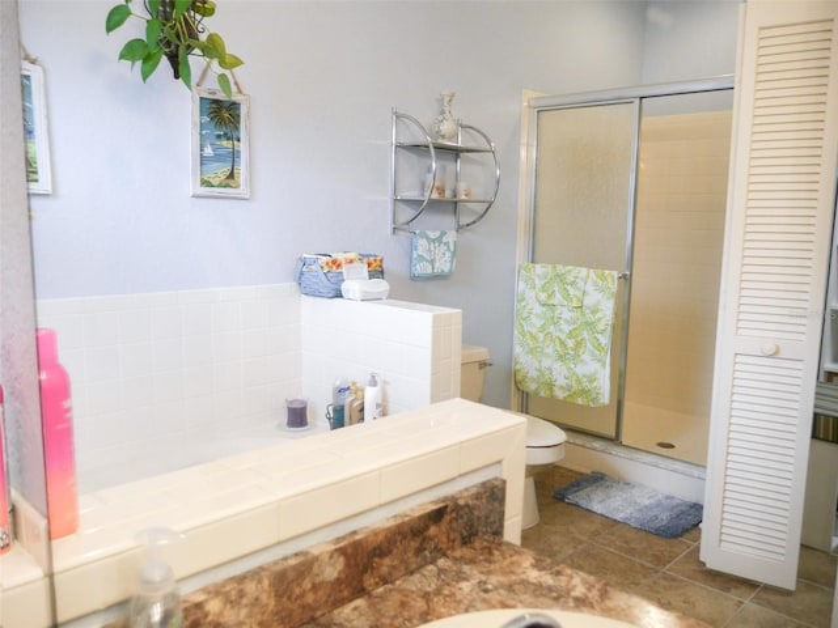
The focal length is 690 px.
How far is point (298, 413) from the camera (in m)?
2.674
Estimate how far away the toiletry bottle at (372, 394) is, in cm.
230.5
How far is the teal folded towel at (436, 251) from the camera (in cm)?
313.1
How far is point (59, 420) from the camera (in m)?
0.738
